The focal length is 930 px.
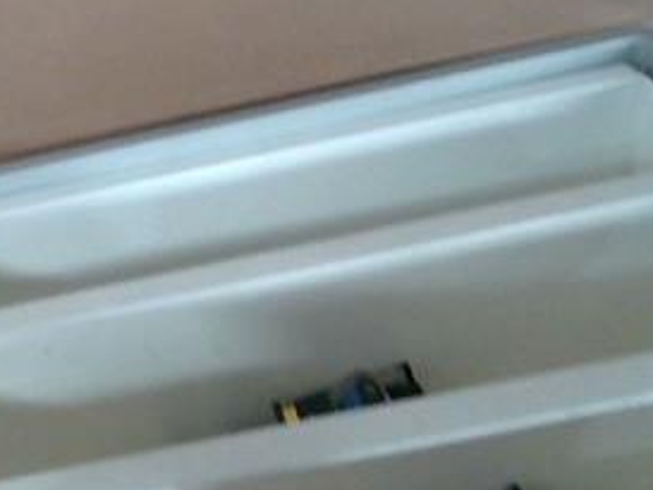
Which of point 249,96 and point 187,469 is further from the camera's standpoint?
point 249,96

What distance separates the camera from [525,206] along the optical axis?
0.255 m

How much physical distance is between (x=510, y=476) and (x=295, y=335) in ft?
0.253

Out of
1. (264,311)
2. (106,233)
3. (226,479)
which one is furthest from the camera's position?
(106,233)

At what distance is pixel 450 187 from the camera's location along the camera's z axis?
31.7cm

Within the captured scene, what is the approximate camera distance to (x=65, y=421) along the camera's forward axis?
259 millimetres

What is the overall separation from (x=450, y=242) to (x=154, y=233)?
106 millimetres

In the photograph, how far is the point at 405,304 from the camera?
0.842 ft

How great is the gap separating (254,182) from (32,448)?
0.109 meters

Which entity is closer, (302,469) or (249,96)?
(302,469)

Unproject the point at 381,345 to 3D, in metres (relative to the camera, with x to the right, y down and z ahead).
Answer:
(0.014, 0.028, 0.264)

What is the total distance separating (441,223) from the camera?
0.252m

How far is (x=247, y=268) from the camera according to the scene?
0.246 m

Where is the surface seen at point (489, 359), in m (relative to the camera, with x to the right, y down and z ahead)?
(0.044, 0.032, 0.272)

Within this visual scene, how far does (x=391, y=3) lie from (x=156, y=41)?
0.251 ft

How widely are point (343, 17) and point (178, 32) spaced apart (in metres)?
0.054

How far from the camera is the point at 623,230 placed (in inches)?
10.01

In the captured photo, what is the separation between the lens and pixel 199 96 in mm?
309

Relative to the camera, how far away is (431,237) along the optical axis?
249mm

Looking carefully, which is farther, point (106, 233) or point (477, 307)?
point (106, 233)

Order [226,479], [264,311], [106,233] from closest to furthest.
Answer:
[226,479] → [264,311] → [106,233]

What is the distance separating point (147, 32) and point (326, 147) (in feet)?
0.226

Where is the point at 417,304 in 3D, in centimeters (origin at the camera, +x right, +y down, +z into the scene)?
(2.3, 1.6, 25.7)
